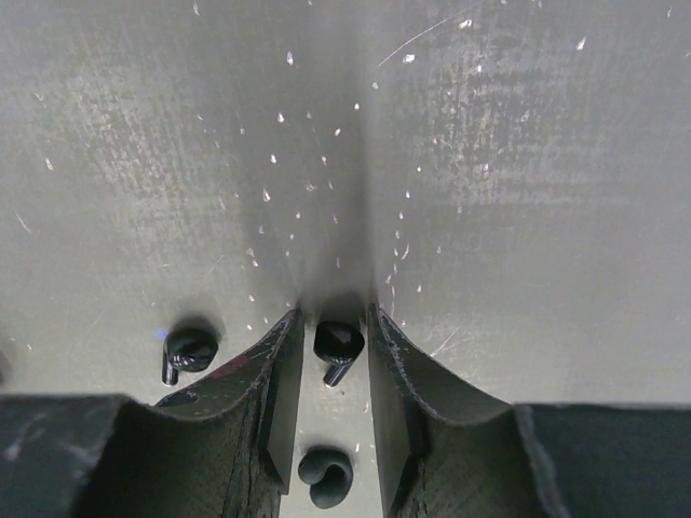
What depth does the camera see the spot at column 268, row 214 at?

approx. 5.2 inches

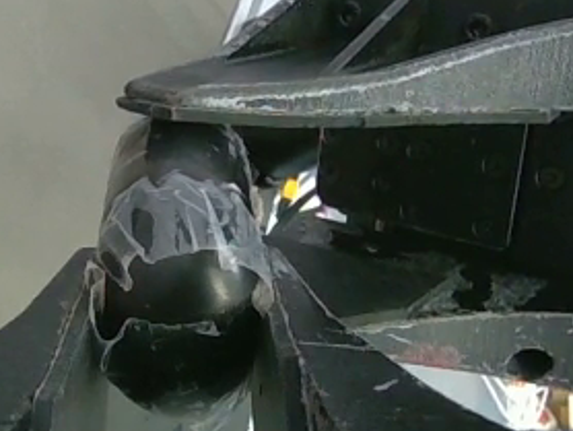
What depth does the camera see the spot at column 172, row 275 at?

approx. 4.2 inches

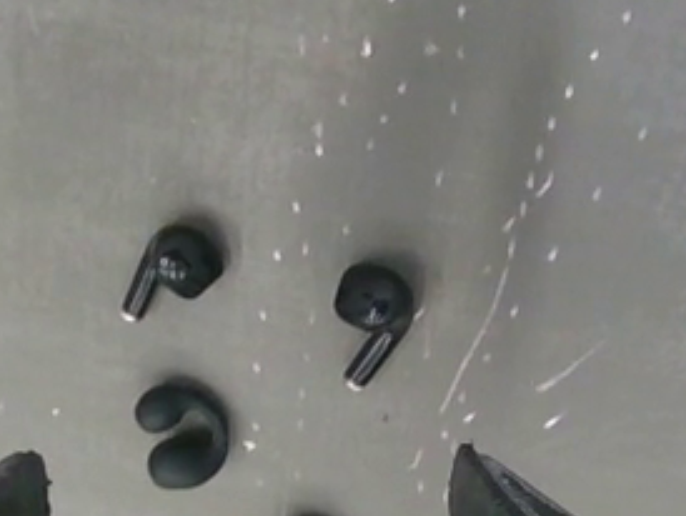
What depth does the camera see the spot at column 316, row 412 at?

approx. 9.5 inches

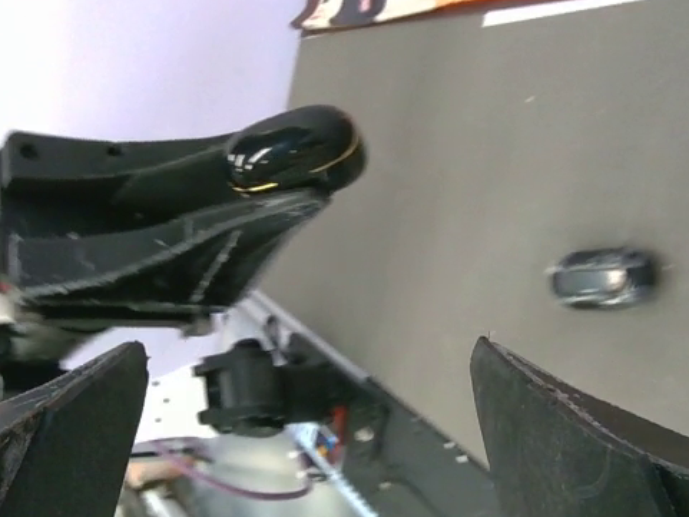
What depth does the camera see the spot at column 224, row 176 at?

approx. 9.0 inches

